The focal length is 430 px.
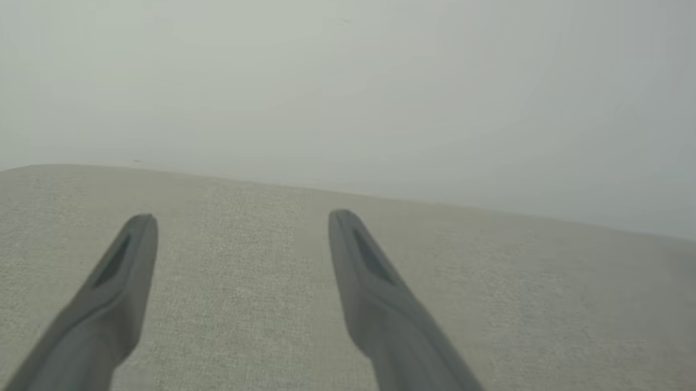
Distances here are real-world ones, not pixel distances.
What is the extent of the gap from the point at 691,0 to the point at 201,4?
0.594 metres

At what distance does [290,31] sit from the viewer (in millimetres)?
556

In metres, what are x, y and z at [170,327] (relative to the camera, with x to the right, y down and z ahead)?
(-0.111, 0.084, 0.258)

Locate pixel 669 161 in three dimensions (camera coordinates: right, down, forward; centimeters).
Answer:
(44.0, -4.8, 67.8)

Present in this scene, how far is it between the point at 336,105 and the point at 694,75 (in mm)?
456

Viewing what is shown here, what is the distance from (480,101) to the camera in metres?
0.616

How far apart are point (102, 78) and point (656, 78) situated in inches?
29.15

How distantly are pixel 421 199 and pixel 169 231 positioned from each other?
0.418 m

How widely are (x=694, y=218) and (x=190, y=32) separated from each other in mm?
780

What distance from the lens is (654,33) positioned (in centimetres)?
59.3

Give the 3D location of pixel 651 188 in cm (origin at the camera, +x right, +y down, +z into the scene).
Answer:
(42.8, -1.0, 69.6)

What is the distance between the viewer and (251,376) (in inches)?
9.50

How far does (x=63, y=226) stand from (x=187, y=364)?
18.9 centimetres

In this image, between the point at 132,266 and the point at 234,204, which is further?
the point at 234,204

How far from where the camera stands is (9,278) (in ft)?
0.873

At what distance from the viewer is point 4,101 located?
570 millimetres

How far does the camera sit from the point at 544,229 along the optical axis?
1.585 feet

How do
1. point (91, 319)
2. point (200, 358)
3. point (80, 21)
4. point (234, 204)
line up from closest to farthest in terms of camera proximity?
point (91, 319), point (200, 358), point (234, 204), point (80, 21)

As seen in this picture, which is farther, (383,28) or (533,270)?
(383,28)

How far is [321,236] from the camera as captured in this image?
15.29 inches

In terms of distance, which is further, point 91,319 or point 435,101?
point 435,101

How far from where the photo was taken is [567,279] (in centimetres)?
39.4

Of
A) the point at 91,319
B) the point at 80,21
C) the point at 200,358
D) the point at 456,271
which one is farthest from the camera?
the point at 80,21
